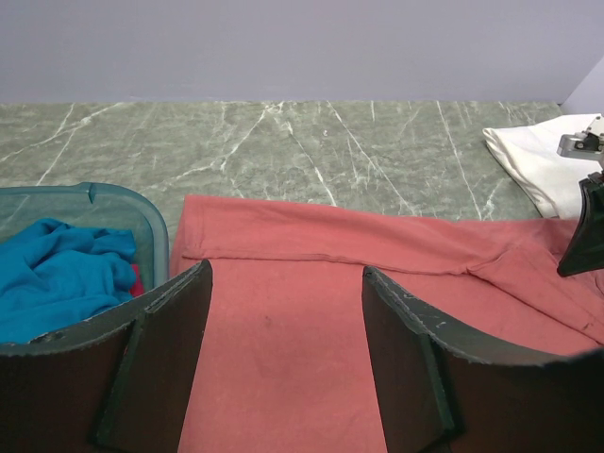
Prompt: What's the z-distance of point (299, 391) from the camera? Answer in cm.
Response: Maybe 37.5 centimetres.

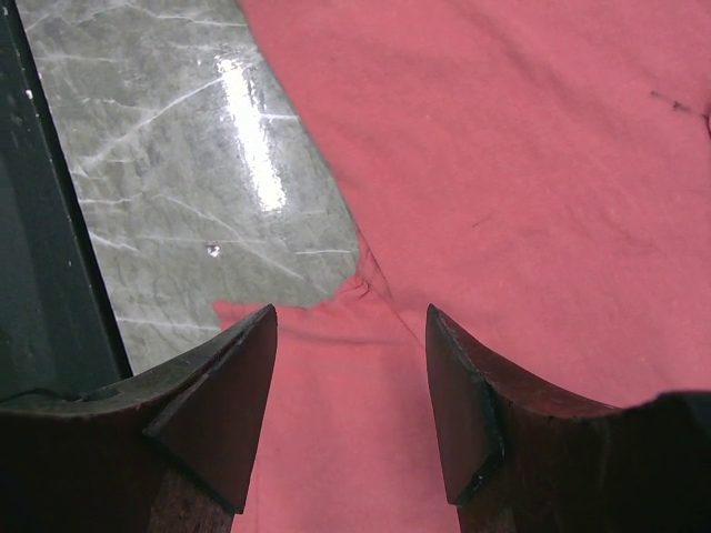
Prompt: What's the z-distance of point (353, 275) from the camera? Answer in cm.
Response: Maybe 24.7 centimetres.

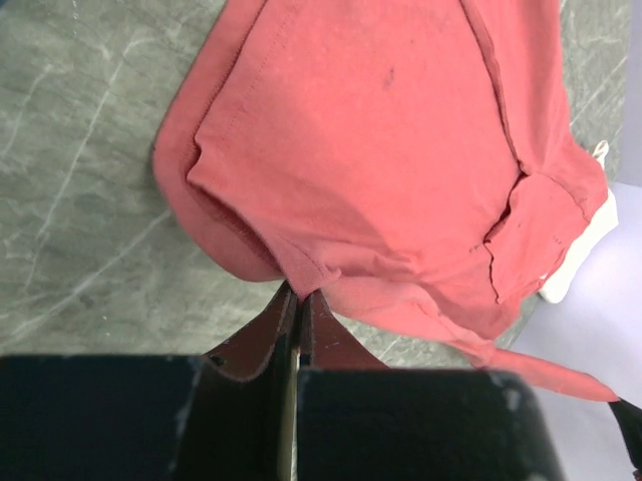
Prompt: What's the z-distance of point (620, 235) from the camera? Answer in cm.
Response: Maybe 77.7 centimetres.

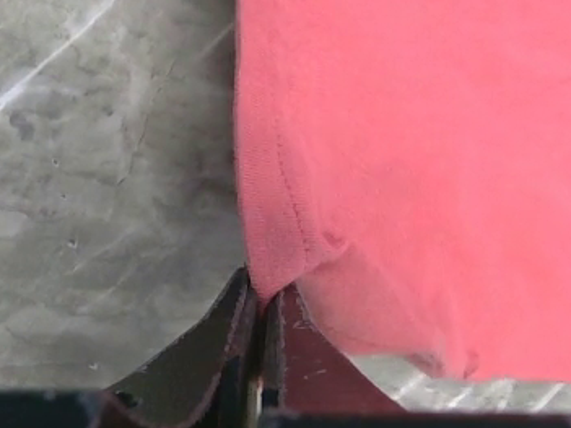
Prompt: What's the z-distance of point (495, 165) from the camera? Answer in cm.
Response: Maybe 25.8 centimetres.

